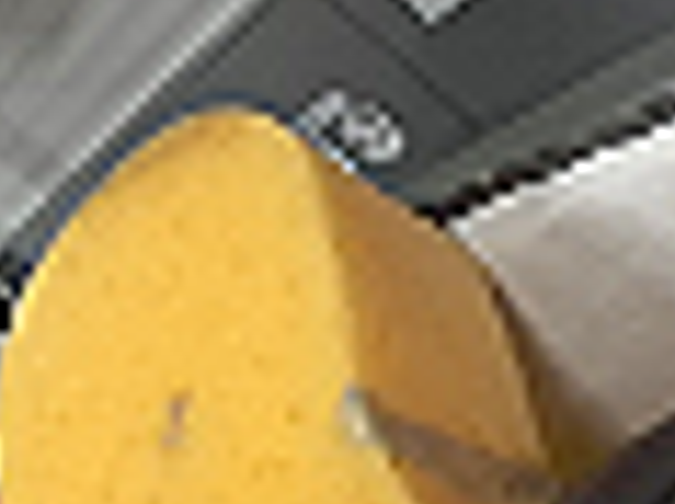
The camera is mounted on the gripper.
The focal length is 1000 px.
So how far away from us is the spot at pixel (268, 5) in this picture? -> 45.7 cm
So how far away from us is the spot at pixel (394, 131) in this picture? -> 48.6 cm
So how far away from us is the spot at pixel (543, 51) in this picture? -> 42.4 cm
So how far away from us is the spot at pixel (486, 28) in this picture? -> 42.5 cm
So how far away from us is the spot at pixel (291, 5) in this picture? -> 44.9 cm
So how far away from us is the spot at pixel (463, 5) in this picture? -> 41.9 cm
